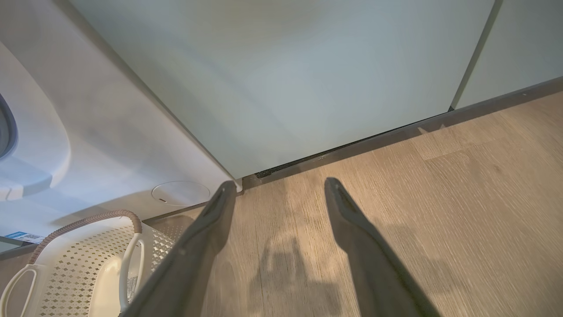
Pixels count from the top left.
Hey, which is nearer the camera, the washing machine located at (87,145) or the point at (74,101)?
the point at (74,101)
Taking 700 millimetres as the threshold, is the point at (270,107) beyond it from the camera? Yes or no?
no
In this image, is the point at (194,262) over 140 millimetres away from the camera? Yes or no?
no
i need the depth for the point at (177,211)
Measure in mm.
~523 millimetres
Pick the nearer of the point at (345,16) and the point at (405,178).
the point at (345,16)
